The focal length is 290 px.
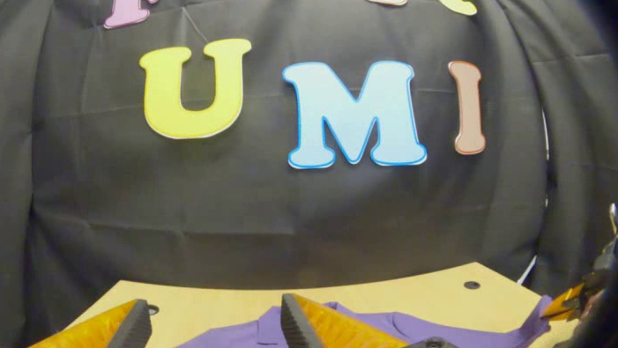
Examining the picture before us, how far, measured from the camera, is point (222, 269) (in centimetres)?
78.1

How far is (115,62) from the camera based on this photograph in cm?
76.0

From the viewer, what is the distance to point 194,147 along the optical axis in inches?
30.66

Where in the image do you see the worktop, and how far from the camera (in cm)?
[427,294], 73.4 cm

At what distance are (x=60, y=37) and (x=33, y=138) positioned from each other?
1.804 ft

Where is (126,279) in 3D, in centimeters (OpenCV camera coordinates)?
(-59.2, 42.8, 75.2)

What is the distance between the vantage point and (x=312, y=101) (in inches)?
31.25

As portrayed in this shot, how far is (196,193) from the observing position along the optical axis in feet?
2.551

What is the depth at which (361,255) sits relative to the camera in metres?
0.823

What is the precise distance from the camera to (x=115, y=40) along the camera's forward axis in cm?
76.0

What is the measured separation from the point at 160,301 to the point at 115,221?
0.351m

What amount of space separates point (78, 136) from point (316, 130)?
0.828m

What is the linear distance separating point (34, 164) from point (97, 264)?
54.8 centimetres

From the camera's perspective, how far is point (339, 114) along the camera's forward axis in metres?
0.789

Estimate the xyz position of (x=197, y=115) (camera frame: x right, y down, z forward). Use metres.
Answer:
(-0.328, -0.203, 0.786)
